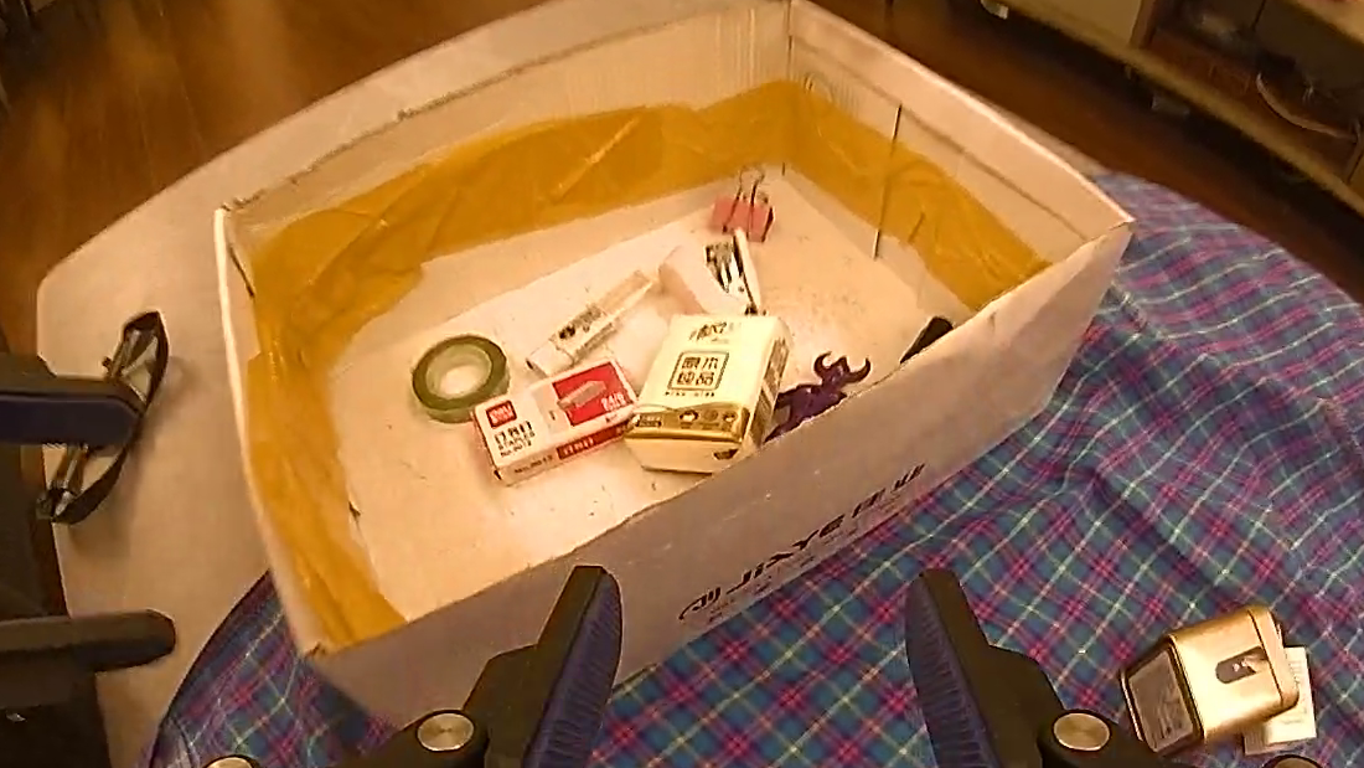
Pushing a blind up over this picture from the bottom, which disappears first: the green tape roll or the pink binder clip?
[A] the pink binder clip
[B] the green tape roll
[B] the green tape roll
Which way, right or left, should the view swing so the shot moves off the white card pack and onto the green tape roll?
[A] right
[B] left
[B] left
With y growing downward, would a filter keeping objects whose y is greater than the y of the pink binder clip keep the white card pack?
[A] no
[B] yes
[B] yes
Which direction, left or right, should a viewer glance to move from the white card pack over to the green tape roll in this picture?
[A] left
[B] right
[A] left
